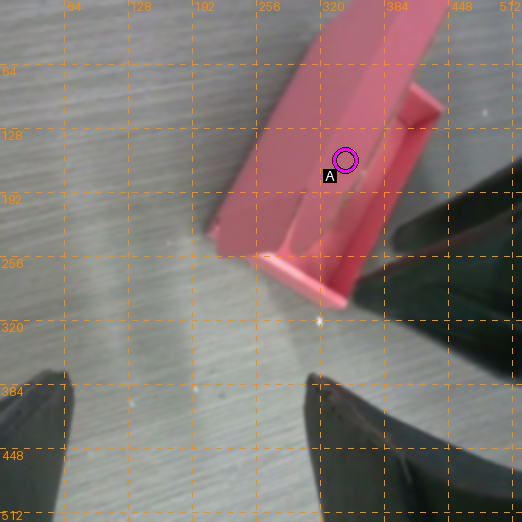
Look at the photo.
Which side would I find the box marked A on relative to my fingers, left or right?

right

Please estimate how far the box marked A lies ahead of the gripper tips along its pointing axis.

~7.4 cm

